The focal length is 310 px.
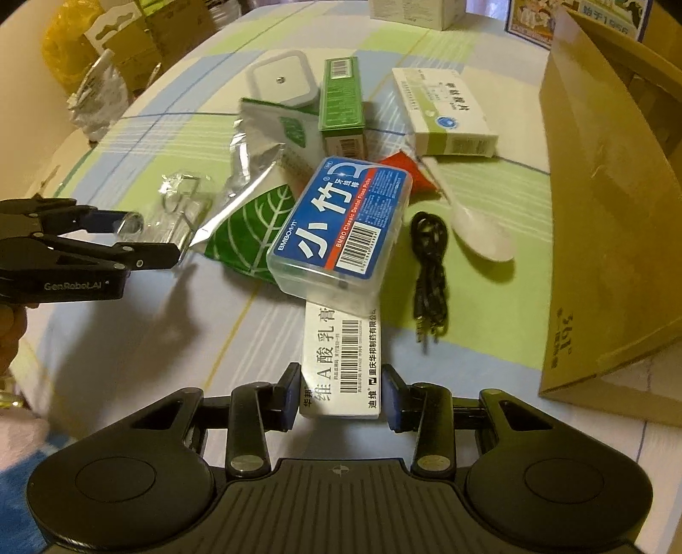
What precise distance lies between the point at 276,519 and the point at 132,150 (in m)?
0.45

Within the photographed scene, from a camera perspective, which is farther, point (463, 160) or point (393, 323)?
point (463, 160)

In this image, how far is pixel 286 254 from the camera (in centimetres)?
14.8

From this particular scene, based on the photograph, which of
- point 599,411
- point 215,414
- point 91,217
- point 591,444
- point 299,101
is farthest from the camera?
point 299,101

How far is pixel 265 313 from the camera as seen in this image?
205 millimetres

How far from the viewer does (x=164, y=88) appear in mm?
386

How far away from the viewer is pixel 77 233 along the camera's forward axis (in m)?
0.28

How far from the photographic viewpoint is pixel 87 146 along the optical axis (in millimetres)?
808

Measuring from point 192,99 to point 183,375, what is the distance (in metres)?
0.37

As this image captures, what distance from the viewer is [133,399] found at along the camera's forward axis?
0.627 feet

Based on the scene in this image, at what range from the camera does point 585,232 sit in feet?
0.46

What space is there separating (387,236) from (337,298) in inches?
1.50

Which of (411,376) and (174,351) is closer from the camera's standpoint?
(411,376)

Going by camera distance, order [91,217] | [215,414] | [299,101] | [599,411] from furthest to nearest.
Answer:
1. [299,101]
2. [91,217]
3. [599,411]
4. [215,414]

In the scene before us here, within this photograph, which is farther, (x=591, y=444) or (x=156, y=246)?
(x=156, y=246)

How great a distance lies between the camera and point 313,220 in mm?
155

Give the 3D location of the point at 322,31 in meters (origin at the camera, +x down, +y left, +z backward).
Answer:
(-0.425, 0.028, -0.384)

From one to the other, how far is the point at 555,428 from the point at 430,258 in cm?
14.4

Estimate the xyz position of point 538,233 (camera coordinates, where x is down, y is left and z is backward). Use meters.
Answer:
(-0.047, -0.149, -0.203)

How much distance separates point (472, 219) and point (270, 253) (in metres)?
0.14

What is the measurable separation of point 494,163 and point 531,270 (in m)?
0.10

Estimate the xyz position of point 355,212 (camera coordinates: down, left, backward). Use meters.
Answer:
(-0.041, -0.008, -0.156)

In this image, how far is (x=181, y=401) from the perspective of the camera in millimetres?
80
